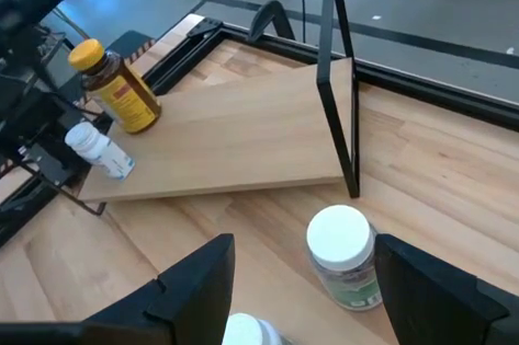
Q: Trimming the image from the top edge downward, which of the yellow-capped amber bottle at 115,87 or the tilted small white-capped bottle at 100,150 stays visible longer?
A: the tilted small white-capped bottle
Q: Measuring in pixels up from the bottom edge of the photo, is the tilted small white-capped bottle at 100,150 at a lesser height than the yellow-capped amber bottle at 115,87?
A: yes
